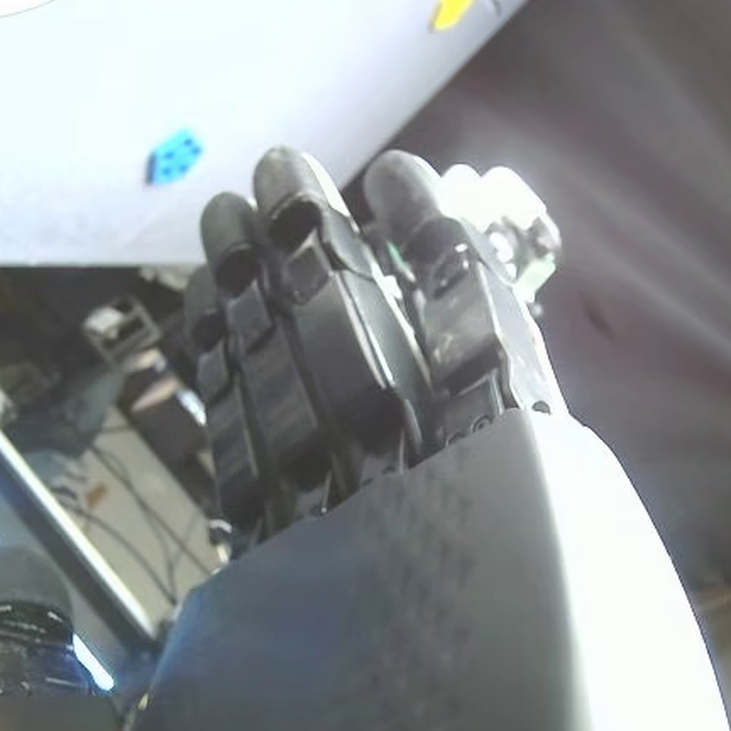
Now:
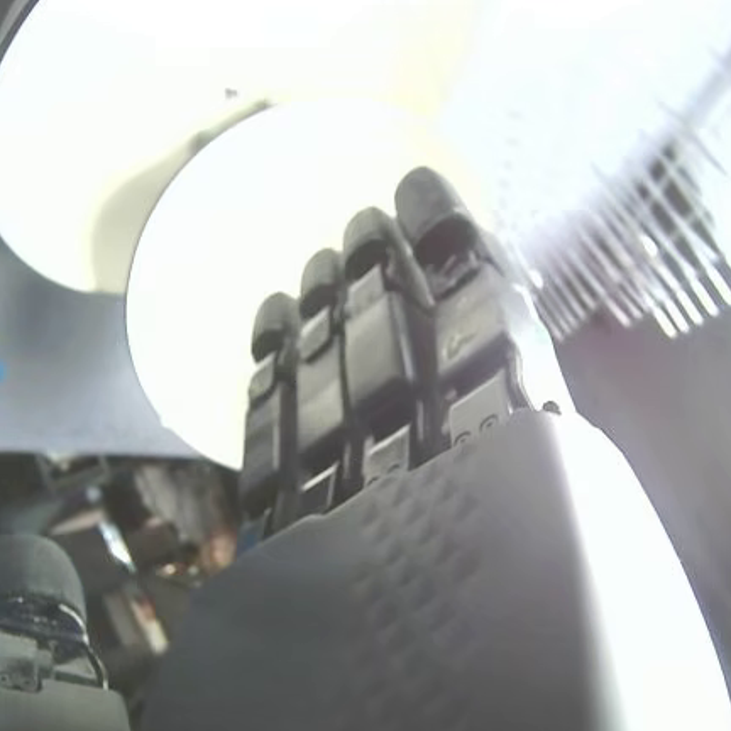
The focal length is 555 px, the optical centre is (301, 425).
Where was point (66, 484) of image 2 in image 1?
[123, 350]
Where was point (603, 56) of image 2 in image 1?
out of view
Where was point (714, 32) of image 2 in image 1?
out of view
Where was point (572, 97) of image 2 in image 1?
out of view
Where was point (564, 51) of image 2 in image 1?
out of view
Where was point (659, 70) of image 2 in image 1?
out of view
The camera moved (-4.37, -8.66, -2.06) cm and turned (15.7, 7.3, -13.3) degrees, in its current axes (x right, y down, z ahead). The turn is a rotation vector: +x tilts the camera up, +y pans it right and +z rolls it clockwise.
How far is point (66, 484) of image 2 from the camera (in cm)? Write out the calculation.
In image 1: (123, 350)
Lens distortion: small
Without the rotation = (123, 350) rotated by (-15.7, -7.3, 13.3) degrees = (49, 453)
Disparity in y = 453 - 484 = -31 px
Pixels from centre = 453 - 425 = 28 px
Depth = (focal length × move down - pixels from centre × move ahead) / disparity = (555 × (-8.66) - 28 × (-2.06)) / (-31) = (-4806.3 - (-57.68)) / (-31) = -4748.62 / (-31) = 153.2 cm
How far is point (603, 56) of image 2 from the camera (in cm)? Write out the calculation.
In image 1: out of view, so can't triangulate
Depth ≈ 31.4 cm
